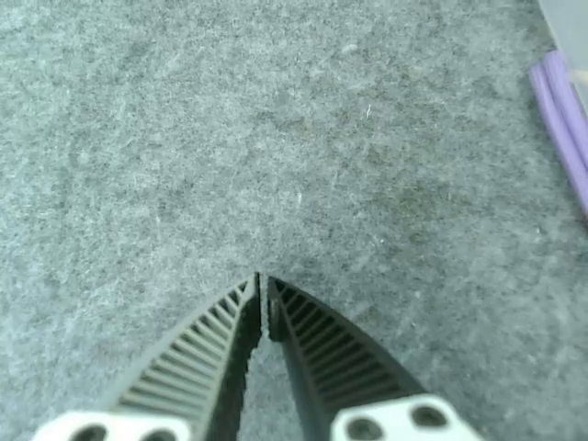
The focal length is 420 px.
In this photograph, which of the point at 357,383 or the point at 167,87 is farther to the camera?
the point at 167,87

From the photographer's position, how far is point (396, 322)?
0.521 feet

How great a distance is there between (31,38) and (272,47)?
0.340 ft

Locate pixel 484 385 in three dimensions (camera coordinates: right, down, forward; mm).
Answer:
(73, 62, 155)

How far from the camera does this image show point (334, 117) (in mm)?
169

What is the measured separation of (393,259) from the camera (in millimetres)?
162

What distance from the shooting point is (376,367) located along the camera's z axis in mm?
88

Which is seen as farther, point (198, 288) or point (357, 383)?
point (198, 288)

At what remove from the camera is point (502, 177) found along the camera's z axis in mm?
165

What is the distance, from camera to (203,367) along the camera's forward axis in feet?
0.292

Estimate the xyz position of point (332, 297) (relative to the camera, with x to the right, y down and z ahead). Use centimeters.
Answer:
(1.7, 3.1, 16.1)

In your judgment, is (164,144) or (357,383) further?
(164,144)

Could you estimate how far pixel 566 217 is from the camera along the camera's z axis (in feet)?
0.534

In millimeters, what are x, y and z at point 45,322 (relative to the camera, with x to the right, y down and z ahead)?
(-94, 41, 164)

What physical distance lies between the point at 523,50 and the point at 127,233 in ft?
0.583

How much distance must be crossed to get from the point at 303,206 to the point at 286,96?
0.046 metres

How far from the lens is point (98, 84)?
0.176 meters

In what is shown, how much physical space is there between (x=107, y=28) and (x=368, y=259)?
14.6 centimetres

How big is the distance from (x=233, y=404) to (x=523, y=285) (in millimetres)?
122

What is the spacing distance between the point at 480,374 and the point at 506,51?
12.8 cm

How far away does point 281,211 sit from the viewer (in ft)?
0.546
